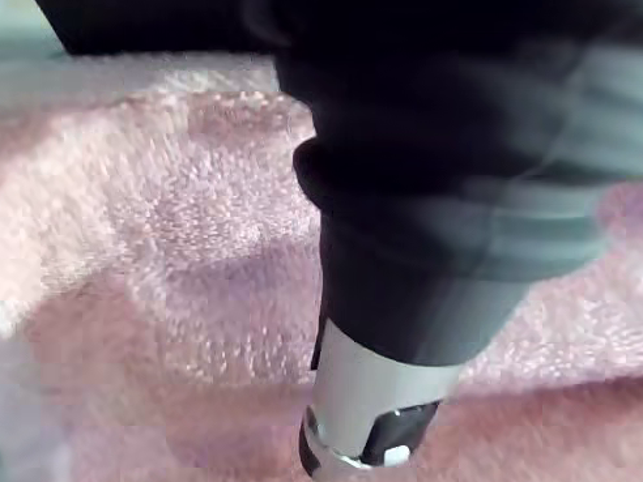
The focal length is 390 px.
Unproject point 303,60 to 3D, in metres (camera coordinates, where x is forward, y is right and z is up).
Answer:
(0.065, -0.003, 0.029)

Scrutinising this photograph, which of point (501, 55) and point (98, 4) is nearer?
point (501, 55)

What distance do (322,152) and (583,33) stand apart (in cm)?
3.9

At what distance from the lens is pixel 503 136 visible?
0.05 metres

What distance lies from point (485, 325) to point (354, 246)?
0.03 meters

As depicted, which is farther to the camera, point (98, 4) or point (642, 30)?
point (98, 4)

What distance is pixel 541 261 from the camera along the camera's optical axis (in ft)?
0.20

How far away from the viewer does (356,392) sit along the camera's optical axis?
78mm

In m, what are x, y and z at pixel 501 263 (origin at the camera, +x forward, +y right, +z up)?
(0.061, 0.027, -0.003)

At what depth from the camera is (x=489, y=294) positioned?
6.6 cm

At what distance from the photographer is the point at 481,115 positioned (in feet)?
0.16

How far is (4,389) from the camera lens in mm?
124

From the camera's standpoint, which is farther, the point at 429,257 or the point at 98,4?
the point at 98,4

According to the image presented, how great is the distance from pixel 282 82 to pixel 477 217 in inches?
1.66

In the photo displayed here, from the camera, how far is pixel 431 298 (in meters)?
0.06

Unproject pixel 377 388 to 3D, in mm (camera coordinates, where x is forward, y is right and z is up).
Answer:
(76, 11, -29)

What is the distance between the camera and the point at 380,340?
0.230ft

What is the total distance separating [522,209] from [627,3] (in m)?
0.03

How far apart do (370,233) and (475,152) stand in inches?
0.72

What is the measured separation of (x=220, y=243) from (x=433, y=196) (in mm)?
76

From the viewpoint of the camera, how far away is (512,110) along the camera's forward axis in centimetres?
4.9
